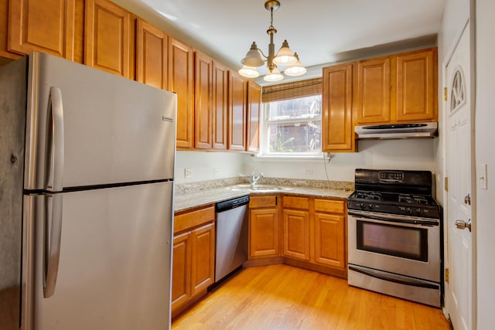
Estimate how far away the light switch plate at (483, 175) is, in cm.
113.7
